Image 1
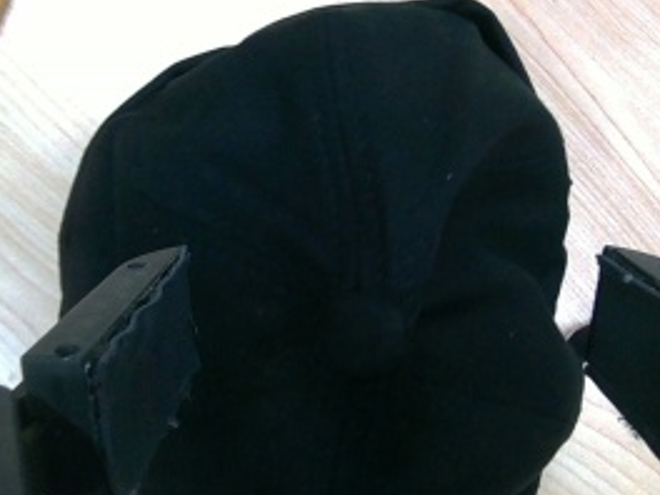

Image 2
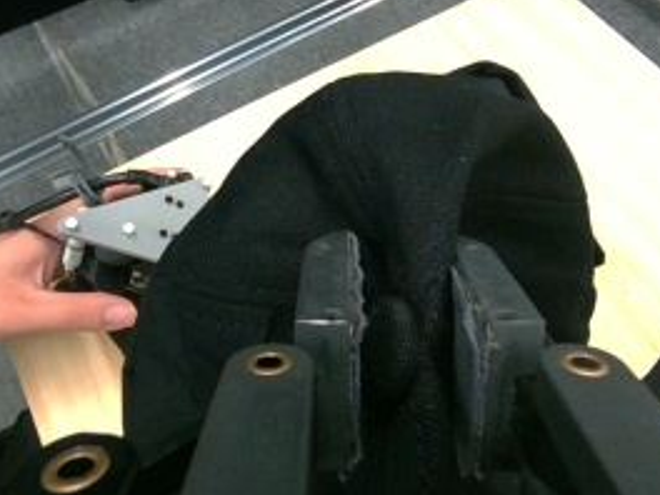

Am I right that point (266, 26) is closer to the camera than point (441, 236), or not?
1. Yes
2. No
2.
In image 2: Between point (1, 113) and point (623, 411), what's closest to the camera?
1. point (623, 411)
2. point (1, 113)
1.
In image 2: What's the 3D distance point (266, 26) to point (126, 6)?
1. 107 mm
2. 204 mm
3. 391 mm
3.
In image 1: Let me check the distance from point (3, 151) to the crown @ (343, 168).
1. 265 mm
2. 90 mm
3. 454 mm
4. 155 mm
4.
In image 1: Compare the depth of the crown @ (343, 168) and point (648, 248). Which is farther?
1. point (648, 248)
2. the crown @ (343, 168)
1.
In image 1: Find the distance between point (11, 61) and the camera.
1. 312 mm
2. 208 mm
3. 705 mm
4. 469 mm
2.
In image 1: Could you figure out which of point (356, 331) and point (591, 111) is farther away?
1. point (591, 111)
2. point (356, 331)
1.
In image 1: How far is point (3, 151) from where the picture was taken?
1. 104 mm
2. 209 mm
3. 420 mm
2.
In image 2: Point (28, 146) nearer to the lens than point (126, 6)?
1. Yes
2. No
1.
